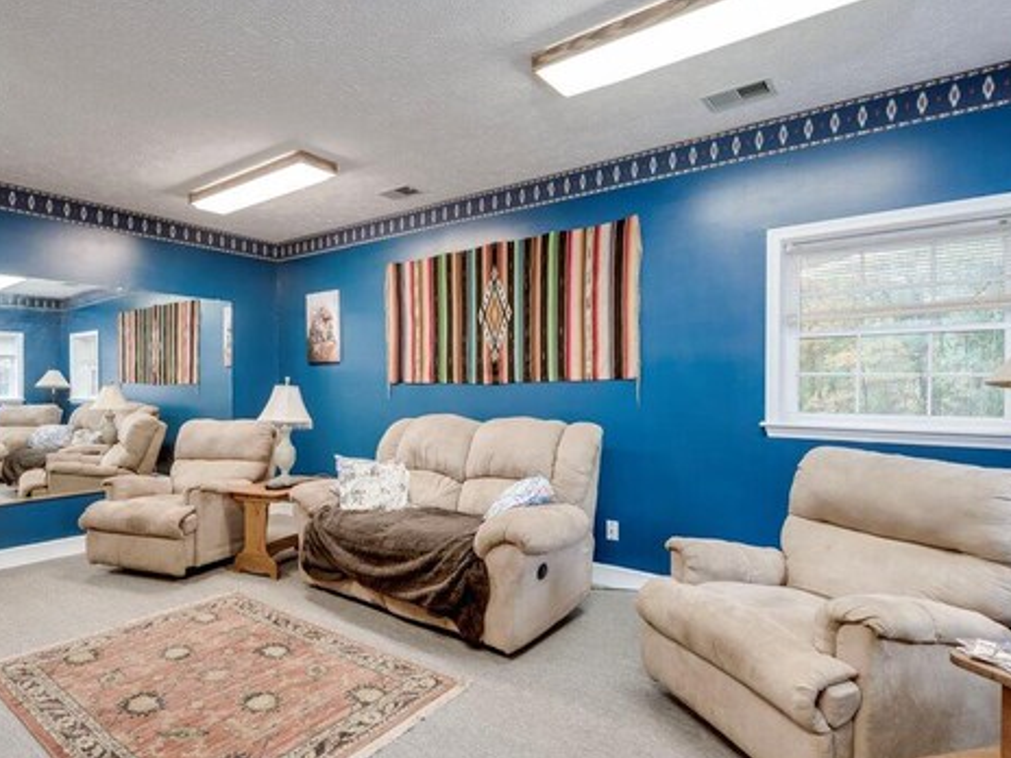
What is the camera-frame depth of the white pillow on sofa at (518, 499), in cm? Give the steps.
Edges: (484, 514), (554, 494)
True size across the line of sight ≈ 38.6 cm
Size in pixels = √((554 − 484)² + (514 − 494)²) = 73 px
Focal length ≈ 600 px
Depth = focal length × true size / size in pixels = 600 × 38.6 / 73 = 317.3 cm
